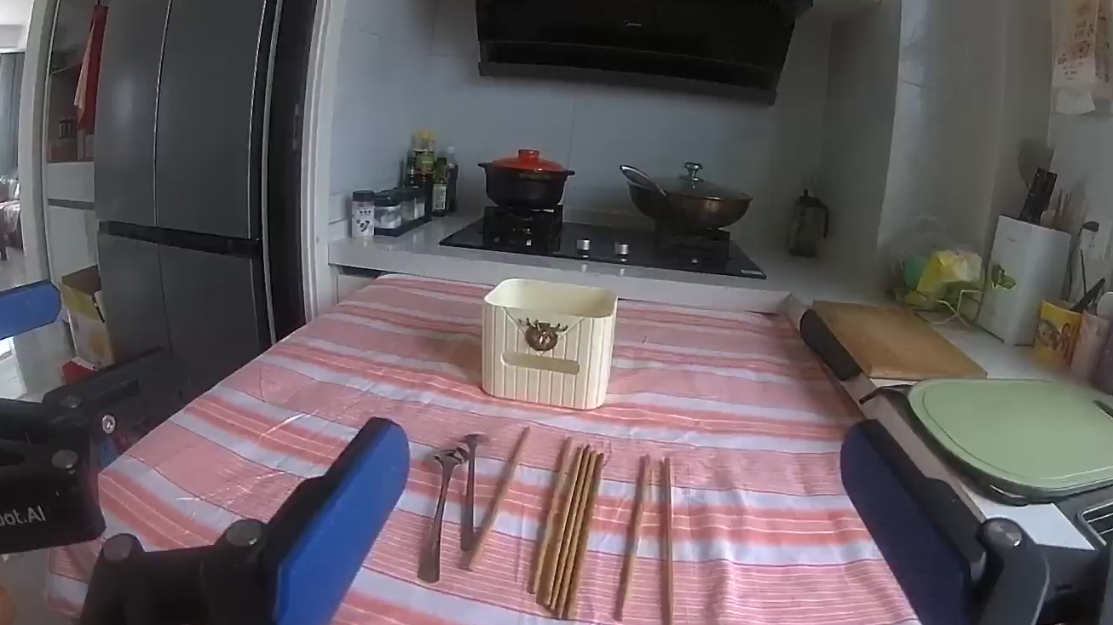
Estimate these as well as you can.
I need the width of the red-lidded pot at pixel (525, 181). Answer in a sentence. The real width of the red-lidded pot at pixel (525, 181) is roughly 206 mm.
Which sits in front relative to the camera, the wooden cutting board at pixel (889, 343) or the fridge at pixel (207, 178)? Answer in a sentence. Between the wooden cutting board at pixel (889, 343) and the fridge at pixel (207, 178), the one that comes first in depth is the wooden cutting board.
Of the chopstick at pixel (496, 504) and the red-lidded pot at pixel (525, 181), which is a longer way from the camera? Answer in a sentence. Of the chopstick at pixel (496, 504) and the red-lidded pot at pixel (525, 181), the one with the larger depth is the red-lidded pot.
